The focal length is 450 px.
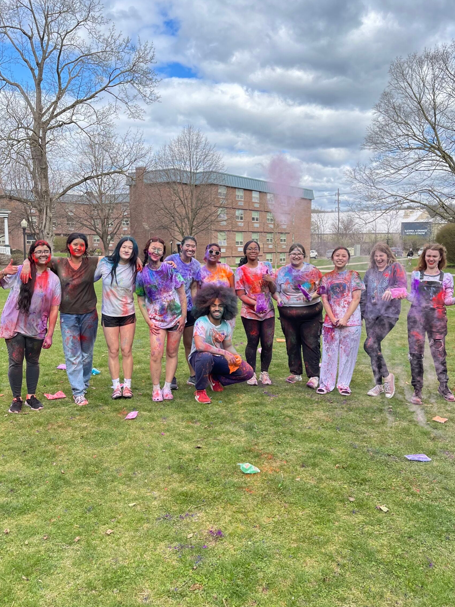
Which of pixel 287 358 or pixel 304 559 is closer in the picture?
pixel 304 559

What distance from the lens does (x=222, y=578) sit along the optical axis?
240 cm

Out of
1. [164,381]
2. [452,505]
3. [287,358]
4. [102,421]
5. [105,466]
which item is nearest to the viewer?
[452,505]

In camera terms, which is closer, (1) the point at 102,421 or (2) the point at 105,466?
(2) the point at 105,466

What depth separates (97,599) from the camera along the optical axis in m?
2.27

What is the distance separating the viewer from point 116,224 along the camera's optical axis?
117 feet

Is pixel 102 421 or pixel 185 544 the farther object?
pixel 102 421

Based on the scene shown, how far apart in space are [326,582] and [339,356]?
3369 millimetres

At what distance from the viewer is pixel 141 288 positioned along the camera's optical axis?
509 centimetres

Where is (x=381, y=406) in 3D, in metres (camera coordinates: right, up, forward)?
(1.73, -1.15, 5.02)

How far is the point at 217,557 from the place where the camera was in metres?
2.57

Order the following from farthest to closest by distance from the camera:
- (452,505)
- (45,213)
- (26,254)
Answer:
(26,254)
(45,213)
(452,505)

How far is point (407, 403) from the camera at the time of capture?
16.9 feet

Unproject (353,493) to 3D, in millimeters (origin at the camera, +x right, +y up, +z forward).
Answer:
(908, -1364, 3234)

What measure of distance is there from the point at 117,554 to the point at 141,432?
174 cm

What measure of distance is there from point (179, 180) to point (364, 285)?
1241 inches

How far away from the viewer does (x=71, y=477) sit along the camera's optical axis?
3.46 m

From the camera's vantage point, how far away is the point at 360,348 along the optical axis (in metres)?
8.34

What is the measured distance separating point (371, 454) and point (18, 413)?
3.60 metres

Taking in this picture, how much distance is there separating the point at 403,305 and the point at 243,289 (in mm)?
2510

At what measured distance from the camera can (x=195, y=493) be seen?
127 inches

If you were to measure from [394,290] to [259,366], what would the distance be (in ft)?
8.53

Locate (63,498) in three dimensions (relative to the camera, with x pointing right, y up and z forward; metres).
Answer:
(-1.16, -1.37, 3.17)
